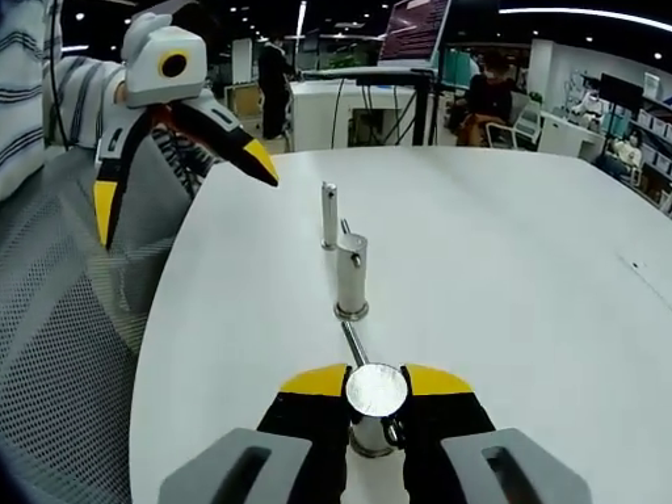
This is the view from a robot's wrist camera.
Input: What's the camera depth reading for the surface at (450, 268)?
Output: Its depth is about 9.7 inches.
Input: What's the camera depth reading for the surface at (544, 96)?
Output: Its depth is about 145.9 inches.
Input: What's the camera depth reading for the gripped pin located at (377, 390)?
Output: Its depth is about 3.4 inches.
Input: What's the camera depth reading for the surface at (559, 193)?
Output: Its depth is about 15.9 inches.
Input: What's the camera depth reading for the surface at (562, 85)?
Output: Its depth is about 130.9 inches.
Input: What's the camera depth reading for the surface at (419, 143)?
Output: Its depth is about 30.9 inches.
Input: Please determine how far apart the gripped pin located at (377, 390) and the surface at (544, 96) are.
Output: Estimated: 246.1 inches.
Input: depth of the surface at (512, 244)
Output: Approximately 10.8 inches.
